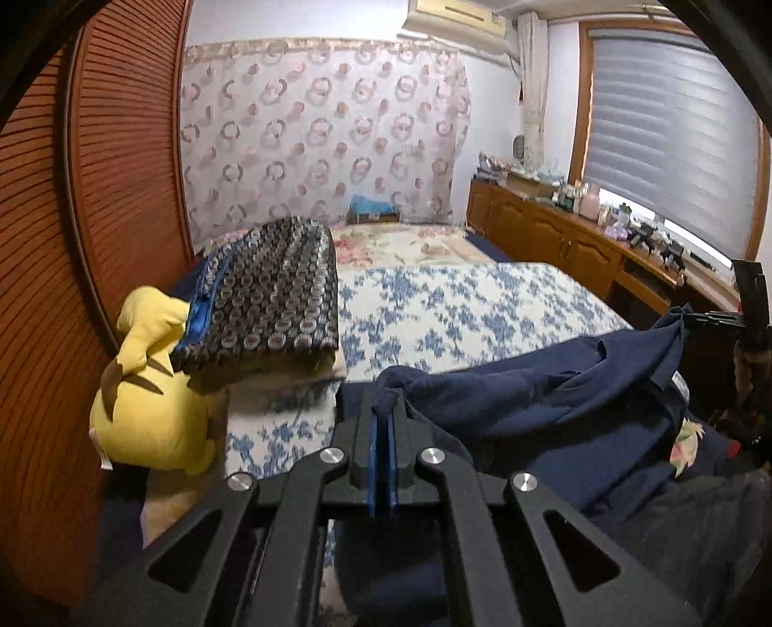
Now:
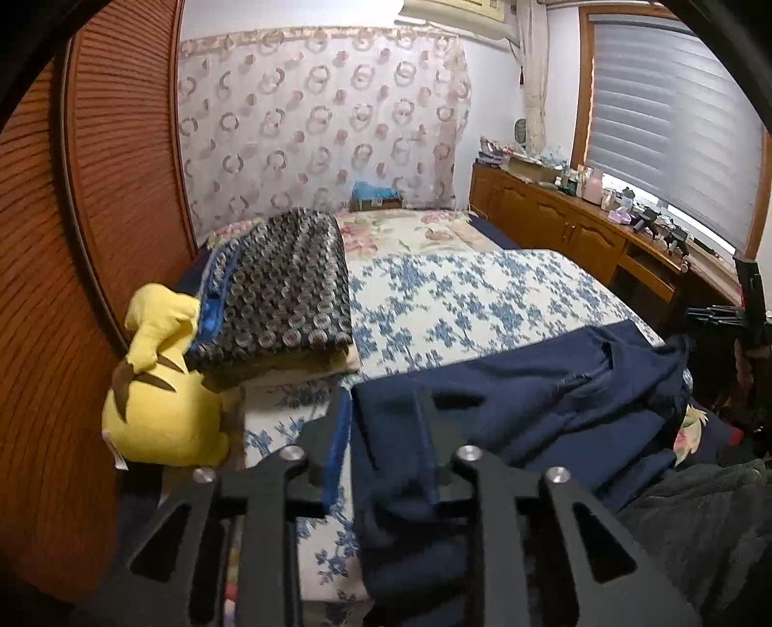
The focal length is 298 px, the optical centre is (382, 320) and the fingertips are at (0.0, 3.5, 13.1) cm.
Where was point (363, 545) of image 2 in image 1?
[339, 554]
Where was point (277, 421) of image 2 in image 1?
[260, 425]
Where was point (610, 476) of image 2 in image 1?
[605, 489]
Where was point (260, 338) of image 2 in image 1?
[245, 340]
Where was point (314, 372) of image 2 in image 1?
[299, 377]
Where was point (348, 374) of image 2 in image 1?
[334, 382]
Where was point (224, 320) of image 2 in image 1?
[212, 322]
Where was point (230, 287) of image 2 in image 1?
[220, 290]
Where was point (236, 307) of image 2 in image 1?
[224, 310]
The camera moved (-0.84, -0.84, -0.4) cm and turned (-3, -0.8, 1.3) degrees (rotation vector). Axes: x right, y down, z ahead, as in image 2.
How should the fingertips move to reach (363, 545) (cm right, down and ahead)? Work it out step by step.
Match in image 1: (339, 554)
Lens distortion: too large to triangulate
Depth ≈ 16.3 cm
Right of the camera ≈ -1.4 cm
Down from the camera ≈ 15.7 cm
From the fingertips = (right, down, depth) - fingertips = (-1.4, 15.7, 16.3) - (0.0, 3.5, 13.1) = (-1.4, 12.2, 3.2) cm
Between the fingers? no
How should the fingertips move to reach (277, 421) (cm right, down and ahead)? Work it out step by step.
Match in image 1: (260, 425)
Lens distortion: too large to triangulate
Depth ≈ 25.2 cm
Right of the camera ≈ -9.7 cm
Down from the camera ≈ 9.3 cm
From the fingertips = (right, down, depth) - fingertips = (-9.7, 9.3, 25.2) - (0.0, 3.5, 13.1) = (-9.7, 5.8, 12.1) cm
Between the fingers? no
